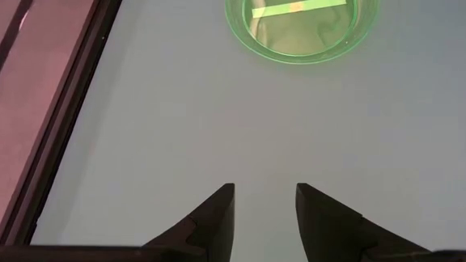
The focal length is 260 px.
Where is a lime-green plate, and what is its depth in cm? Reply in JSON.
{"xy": [300, 29], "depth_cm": 26.9}
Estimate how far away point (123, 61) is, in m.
0.281
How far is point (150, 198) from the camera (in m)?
0.243
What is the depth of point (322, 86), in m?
0.253
